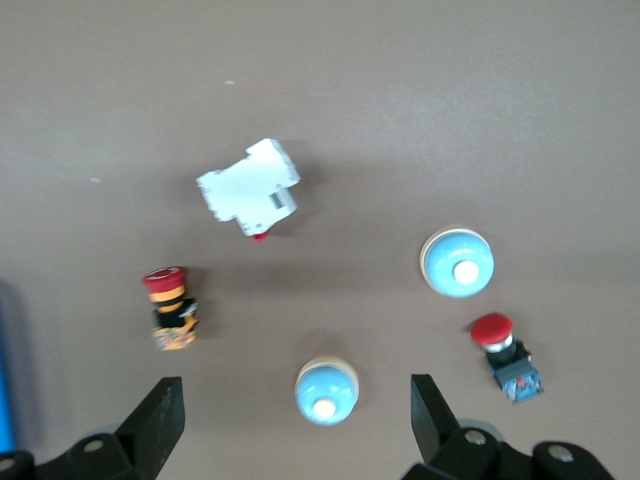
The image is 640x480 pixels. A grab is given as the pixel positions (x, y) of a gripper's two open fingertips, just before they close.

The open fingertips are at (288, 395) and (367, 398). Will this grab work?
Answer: Yes

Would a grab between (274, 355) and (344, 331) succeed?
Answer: No

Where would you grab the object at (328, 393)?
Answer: [[288, 379], [367, 392]]

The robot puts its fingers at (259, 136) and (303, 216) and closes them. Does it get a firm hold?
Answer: Yes

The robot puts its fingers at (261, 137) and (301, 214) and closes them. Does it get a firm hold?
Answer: Yes

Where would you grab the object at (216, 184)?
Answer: [[243, 147], [278, 239]]

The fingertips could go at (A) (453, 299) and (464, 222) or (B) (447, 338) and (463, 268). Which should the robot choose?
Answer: A

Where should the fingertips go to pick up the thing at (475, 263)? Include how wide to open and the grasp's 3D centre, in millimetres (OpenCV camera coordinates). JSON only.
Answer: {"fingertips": [[418, 289], [492, 230]], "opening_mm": 85, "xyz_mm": [122, 18, 356]}

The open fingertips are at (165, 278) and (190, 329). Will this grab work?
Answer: No

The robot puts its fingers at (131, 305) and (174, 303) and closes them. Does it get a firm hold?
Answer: No

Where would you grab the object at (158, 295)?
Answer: [[151, 305], [205, 302]]

